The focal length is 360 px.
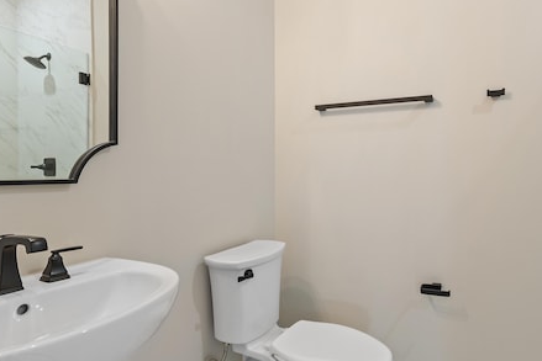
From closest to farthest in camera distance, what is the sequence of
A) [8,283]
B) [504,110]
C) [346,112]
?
1. [8,283]
2. [504,110]
3. [346,112]

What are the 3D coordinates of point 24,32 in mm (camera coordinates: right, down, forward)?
(-604, -369, 984)

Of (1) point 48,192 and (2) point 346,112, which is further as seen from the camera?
(2) point 346,112

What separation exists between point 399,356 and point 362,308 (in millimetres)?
275

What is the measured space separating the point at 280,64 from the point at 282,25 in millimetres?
207

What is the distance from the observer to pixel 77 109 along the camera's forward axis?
1.10 metres

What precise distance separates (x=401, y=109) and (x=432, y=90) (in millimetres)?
155

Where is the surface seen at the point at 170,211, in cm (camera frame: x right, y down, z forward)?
(-35, 11, 135)

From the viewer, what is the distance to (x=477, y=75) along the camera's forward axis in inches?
56.2

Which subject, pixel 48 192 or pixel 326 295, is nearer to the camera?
pixel 48 192

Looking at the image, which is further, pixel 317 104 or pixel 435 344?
pixel 317 104

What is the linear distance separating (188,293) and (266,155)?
78cm

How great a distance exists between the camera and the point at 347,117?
174 cm

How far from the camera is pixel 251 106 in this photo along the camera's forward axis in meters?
1.76

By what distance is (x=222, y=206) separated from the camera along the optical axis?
158cm

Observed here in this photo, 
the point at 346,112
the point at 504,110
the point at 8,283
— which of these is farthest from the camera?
the point at 346,112

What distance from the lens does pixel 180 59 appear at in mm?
1396

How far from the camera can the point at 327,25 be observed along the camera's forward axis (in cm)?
178

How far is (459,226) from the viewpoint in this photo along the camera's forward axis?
148 centimetres

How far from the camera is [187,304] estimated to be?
1426 millimetres

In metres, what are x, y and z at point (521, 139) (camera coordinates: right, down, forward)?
(1.03, -0.17, 1.35)

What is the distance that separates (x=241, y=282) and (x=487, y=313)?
105cm

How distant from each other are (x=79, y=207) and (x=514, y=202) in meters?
1.57
